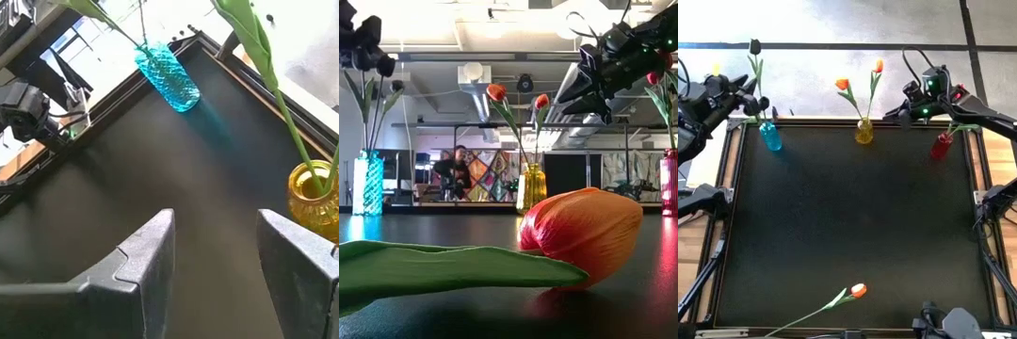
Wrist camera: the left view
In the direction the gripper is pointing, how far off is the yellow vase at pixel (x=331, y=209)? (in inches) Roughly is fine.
4 inches
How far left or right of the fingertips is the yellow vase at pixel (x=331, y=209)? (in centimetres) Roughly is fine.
Right by 9 centimetres
